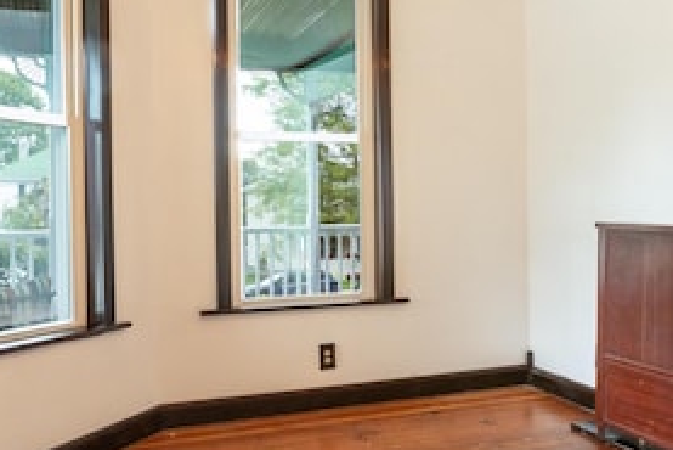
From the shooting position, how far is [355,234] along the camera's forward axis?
408 cm

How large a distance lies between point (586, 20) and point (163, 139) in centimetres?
219

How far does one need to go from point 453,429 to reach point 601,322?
85 centimetres

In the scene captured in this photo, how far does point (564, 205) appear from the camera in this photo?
13.2 ft

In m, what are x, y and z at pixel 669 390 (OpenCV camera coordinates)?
(1.34, 0.66, 3.05)

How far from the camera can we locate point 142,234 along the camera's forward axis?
351 cm

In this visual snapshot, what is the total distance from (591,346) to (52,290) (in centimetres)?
256

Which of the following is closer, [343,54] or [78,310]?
[78,310]

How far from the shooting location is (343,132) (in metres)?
4.02

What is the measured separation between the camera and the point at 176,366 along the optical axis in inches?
144

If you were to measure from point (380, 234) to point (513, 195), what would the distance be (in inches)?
33.4

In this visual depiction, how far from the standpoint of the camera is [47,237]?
316 centimetres

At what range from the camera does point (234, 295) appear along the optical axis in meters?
3.78

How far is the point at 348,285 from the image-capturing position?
4.10 m

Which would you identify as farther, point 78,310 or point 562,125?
point 562,125

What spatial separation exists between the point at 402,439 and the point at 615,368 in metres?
1.00

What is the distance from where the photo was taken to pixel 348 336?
156 inches

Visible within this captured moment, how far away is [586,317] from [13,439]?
269 cm

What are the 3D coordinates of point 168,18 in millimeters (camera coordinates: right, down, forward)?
(-781, -971, 3576)

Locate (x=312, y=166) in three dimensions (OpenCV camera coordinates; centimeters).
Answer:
(-12, -31, 399)

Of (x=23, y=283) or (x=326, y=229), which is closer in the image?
(x=23, y=283)
